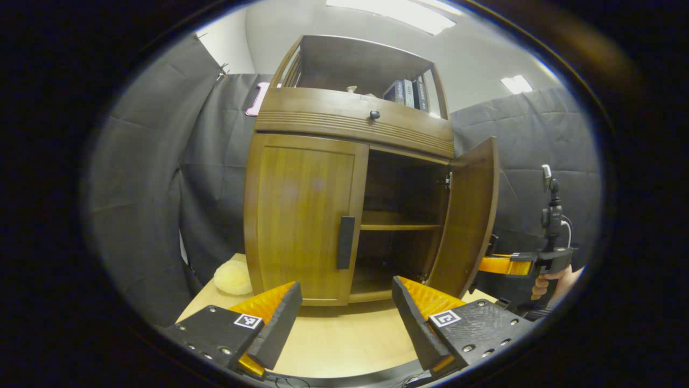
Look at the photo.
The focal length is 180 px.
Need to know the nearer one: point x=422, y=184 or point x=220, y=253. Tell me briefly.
I'd say point x=422, y=184.
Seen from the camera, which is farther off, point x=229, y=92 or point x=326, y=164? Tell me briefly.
Point x=229, y=92 is further away.
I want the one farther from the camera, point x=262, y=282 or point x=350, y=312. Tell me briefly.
It would be point x=350, y=312.
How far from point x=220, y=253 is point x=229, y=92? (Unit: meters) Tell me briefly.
I get 1.162 m.
